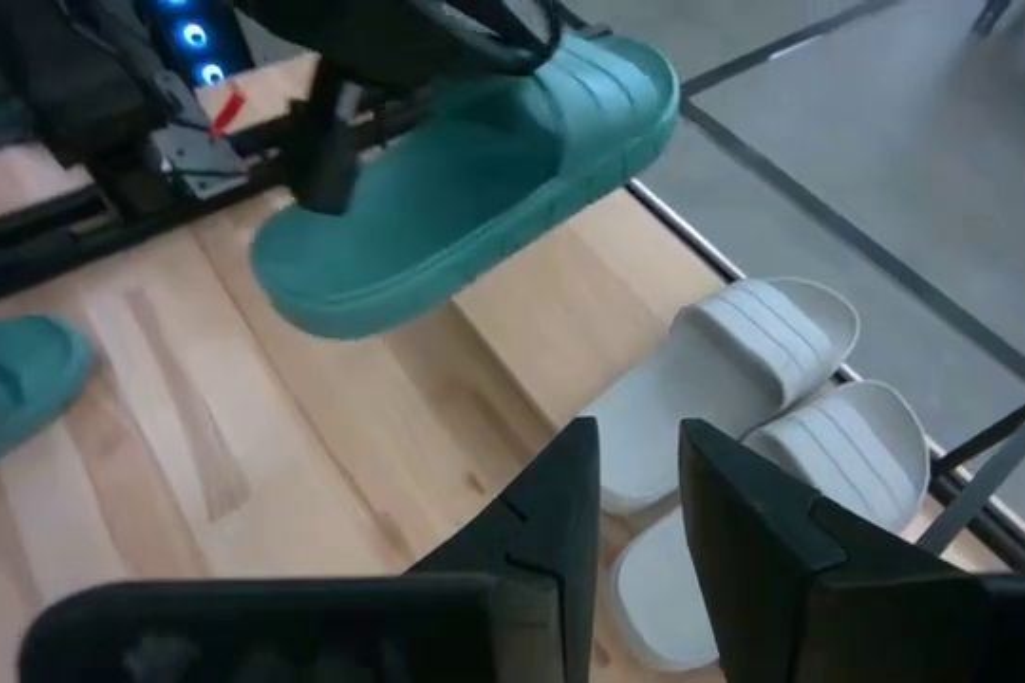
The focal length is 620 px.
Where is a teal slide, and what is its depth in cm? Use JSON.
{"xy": [528, 145], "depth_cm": 30.7}
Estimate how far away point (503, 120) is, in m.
0.308
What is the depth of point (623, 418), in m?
0.419
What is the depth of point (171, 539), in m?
0.420
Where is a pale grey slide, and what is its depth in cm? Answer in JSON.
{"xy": [756, 348], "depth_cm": 41.6}
